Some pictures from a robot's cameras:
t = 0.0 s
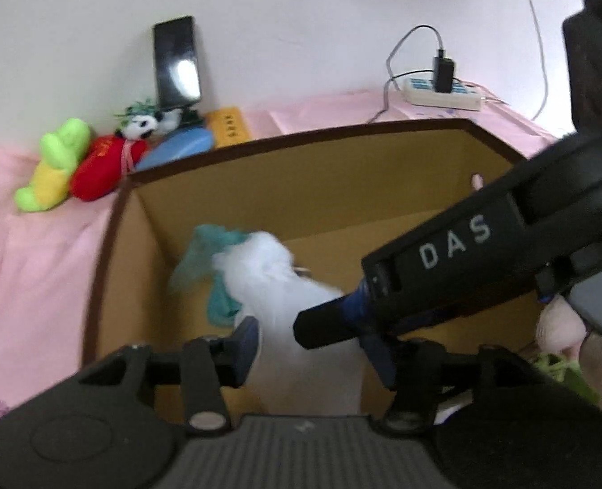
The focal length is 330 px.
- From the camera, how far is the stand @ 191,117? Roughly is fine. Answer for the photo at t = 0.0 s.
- Approx. 52 centimeters.
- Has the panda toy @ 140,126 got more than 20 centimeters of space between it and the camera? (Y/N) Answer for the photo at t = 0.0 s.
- Y.
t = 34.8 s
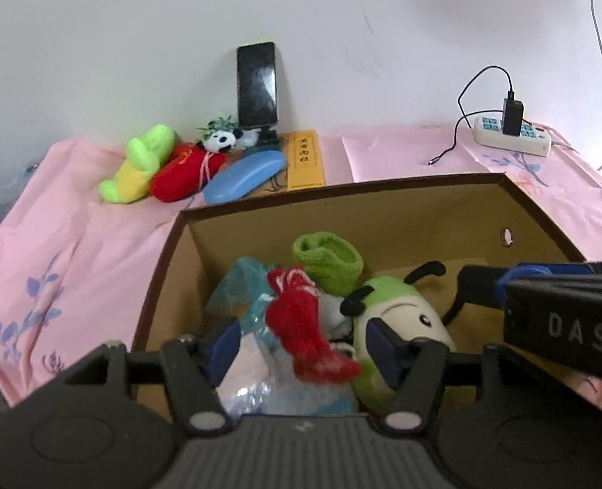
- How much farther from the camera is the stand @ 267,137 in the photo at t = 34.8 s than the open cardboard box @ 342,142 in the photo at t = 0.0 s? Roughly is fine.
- 35 centimeters.
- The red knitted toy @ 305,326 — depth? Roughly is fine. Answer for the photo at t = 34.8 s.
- Approx. 21 centimeters.
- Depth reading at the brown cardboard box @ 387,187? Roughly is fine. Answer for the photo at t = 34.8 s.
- Approx. 29 centimeters.
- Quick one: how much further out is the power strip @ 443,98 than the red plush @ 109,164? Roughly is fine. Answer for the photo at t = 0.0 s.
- Approx. 14 centimeters.
